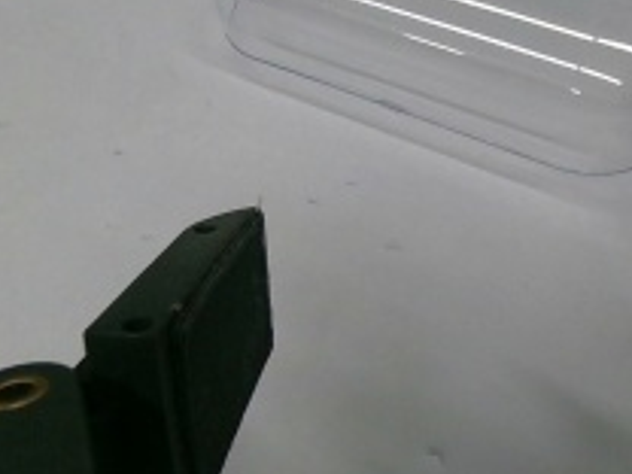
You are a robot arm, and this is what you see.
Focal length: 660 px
Q: Which of these is closer to the viewer: the point at x=278, y=384 or the point at x=186, y=104?
A: the point at x=278, y=384
Q: distance the point at x=4, y=357 and the point at x=587, y=317
No need to be exact.
A: 5 inches
Q: How far is the point at x=405, y=414 from the point at x=62, y=223? No need to be exact.
A: 4 inches
Q: Give the depth of the point at x=405, y=414 relative to the camera. No need to be exact.
A: 5 inches
Q: How far from the camera would you say the point at x=597, y=147 is? No need to be exact.
A: 6 inches
